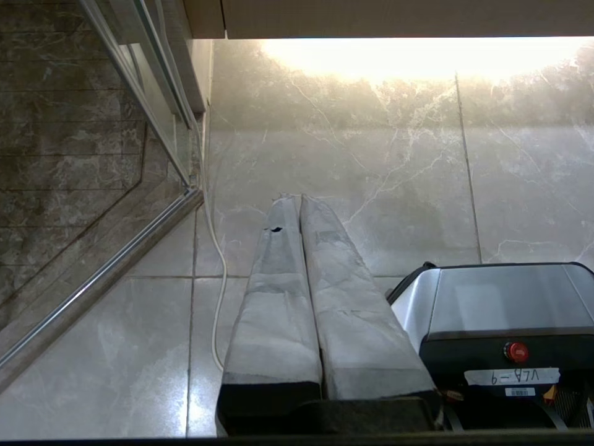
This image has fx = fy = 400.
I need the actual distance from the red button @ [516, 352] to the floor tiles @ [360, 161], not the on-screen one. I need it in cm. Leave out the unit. 47.6
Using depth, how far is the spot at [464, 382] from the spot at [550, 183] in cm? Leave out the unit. 55.2
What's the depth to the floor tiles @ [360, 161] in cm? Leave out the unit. 89.2
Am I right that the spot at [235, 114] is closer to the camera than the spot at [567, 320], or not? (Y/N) N
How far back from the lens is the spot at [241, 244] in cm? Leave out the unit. 82.3
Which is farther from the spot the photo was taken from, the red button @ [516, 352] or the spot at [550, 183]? spot at [550, 183]
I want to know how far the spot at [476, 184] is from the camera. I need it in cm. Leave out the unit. 89.6
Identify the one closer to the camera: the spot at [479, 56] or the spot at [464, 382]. spot at [464, 382]
